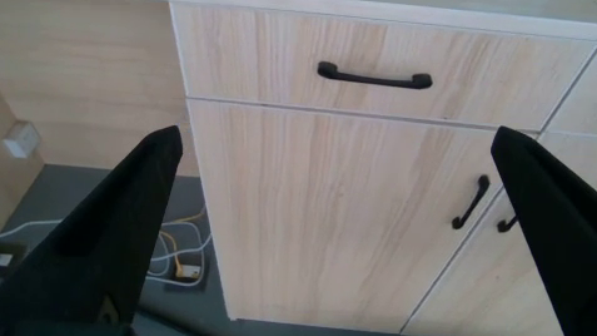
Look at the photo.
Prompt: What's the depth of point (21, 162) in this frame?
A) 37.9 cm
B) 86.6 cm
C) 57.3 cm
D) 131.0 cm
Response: D)

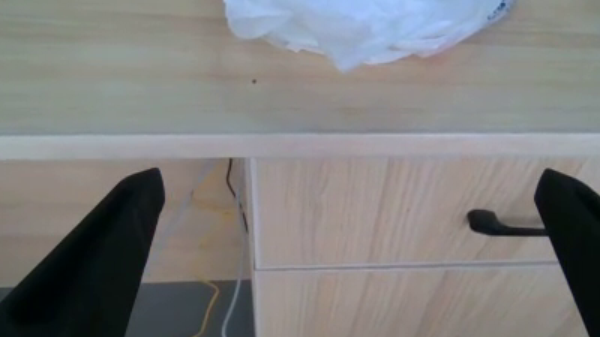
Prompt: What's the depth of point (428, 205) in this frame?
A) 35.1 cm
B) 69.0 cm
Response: A)

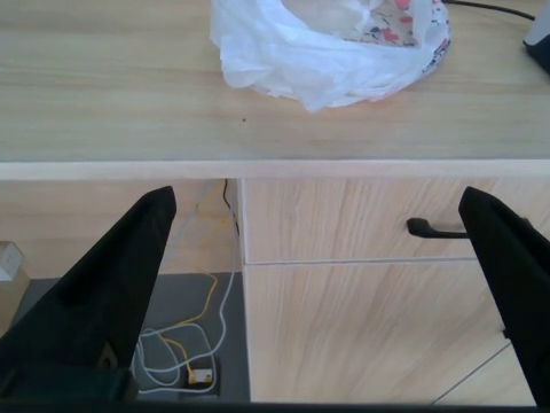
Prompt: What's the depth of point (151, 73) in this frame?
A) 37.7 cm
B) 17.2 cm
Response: A)

